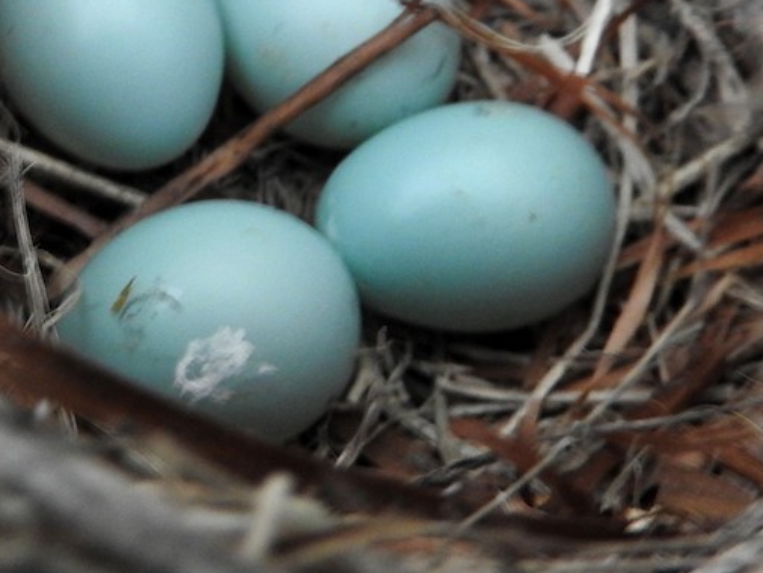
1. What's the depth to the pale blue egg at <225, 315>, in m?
0.143 m from the camera.
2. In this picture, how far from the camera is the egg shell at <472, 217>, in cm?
14.8 cm, roughly.
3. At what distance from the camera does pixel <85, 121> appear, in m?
Somewhere near 0.152 m.
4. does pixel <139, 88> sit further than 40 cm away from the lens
no
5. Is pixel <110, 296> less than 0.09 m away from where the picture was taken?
no
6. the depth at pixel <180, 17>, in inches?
Maybe 6.0 in.
